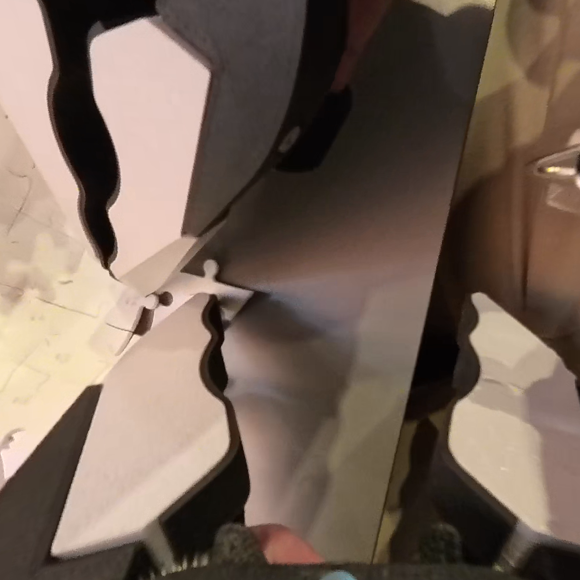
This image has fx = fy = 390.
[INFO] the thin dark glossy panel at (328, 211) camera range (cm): 14.1
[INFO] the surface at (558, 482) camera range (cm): 5.8
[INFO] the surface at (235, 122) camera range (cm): 7.2
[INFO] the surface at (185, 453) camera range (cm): 7.2
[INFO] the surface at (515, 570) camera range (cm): 5.4
